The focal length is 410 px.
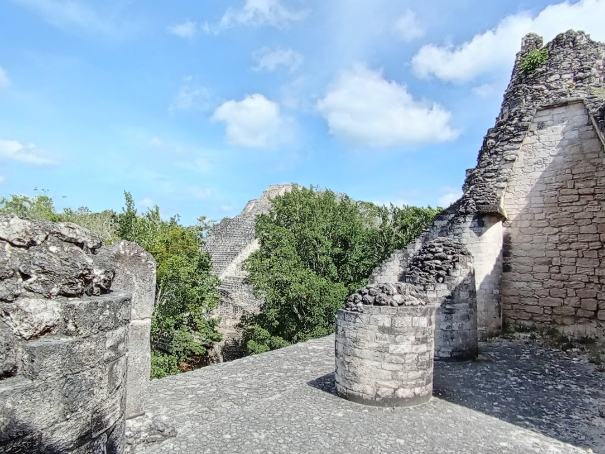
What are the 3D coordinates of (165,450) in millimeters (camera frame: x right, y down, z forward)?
(-1486, 2428, 4329)

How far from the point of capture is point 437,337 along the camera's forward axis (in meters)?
8.03

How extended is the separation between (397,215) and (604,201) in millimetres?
12569

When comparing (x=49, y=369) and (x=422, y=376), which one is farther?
(x=422, y=376)

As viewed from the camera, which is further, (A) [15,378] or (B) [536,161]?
(B) [536,161]

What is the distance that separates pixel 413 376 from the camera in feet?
18.5

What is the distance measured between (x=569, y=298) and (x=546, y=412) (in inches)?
192

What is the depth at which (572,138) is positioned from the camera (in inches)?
389

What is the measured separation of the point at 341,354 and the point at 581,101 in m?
8.44

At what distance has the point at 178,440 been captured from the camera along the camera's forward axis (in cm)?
458

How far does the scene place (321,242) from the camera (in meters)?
19.2

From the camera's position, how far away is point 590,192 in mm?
9545

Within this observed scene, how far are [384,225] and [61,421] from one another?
66.5ft

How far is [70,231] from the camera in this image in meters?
2.08

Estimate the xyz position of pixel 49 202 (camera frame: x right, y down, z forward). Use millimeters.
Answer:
(-12273, -1165, 19801)

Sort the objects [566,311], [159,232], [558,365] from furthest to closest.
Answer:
1. [159,232]
2. [566,311]
3. [558,365]

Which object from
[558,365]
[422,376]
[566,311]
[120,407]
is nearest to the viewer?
[120,407]

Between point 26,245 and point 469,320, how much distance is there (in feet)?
25.6

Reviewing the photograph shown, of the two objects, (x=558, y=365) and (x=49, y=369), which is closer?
(x=49, y=369)

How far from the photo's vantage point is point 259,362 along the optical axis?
819 centimetres

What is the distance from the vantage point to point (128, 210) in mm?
16495

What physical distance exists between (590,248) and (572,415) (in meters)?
5.27

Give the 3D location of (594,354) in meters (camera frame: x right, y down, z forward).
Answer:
(5.74, 2.53, 8.26)
